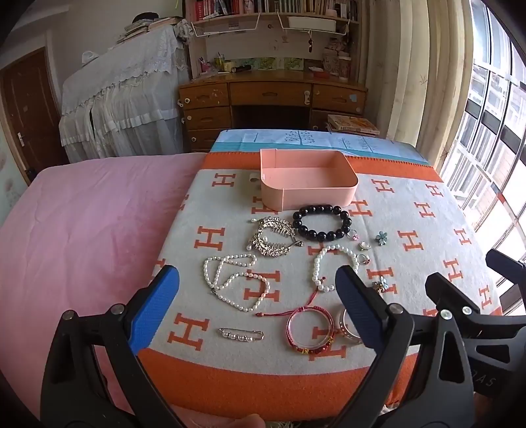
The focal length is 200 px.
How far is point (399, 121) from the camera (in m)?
0.67
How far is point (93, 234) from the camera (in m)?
0.49
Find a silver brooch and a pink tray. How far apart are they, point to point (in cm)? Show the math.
Silver brooch: at (280, 226), depth ≈ 32.5 cm
Pink tray: at (296, 178), depth ≈ 41.1 cm
Offset in the image plane ≈ 10.0 cm
Depth offset = 41.1 - 32.5 = 8.6 cm
Distance = sqrt(offset in the image plane^2 + depth offset^2) = sqrt(10.0^2 + 8.6^2) = 13.2 cm
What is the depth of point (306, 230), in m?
0.31
